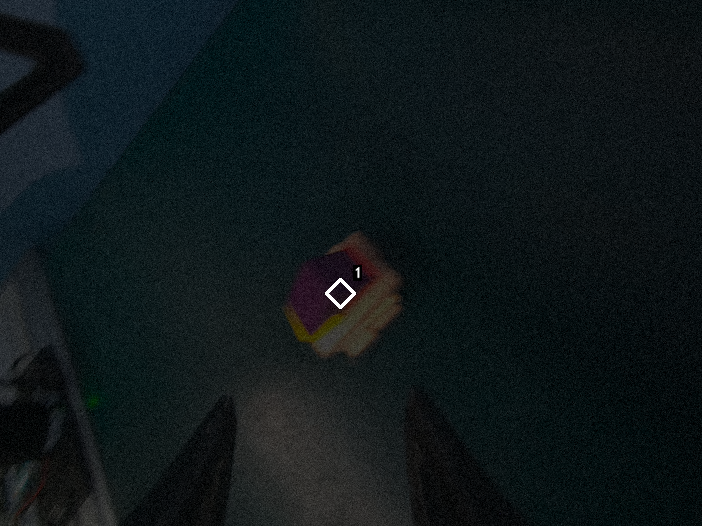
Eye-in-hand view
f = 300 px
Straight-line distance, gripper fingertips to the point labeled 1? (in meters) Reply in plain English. The Euclidean distance from the gripper fingertips to the point labeled 1 is 0.098 m.
